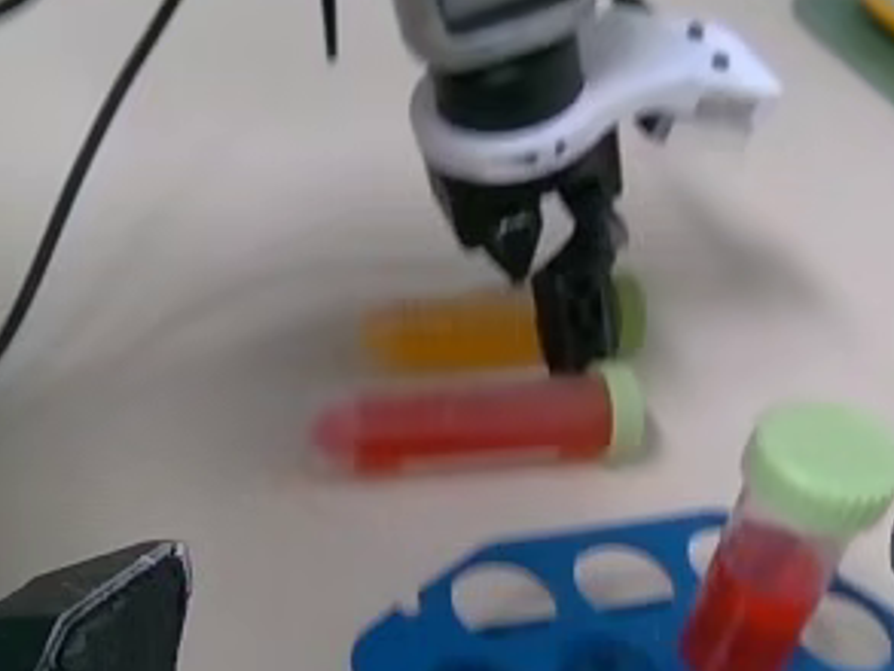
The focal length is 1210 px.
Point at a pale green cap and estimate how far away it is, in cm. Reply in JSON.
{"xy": [822, 462], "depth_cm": 25.4}
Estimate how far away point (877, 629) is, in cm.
33.9
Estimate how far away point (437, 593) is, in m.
0.310
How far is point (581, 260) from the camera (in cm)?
40.8
